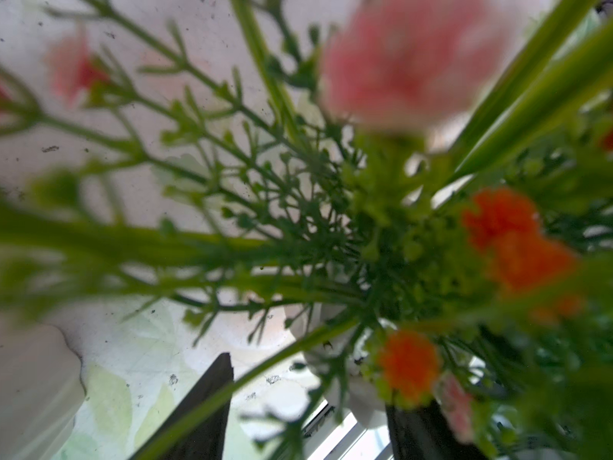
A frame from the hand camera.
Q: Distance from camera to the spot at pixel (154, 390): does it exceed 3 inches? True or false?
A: true
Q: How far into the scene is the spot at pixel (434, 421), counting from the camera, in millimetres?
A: 67 millimetres
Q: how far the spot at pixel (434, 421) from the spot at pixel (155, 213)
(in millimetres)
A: 160 millimetres
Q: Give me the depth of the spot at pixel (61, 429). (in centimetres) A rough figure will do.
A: 14 centimetres
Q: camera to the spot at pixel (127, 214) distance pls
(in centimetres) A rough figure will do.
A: 15 centimetres
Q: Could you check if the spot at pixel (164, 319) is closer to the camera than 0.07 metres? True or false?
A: false
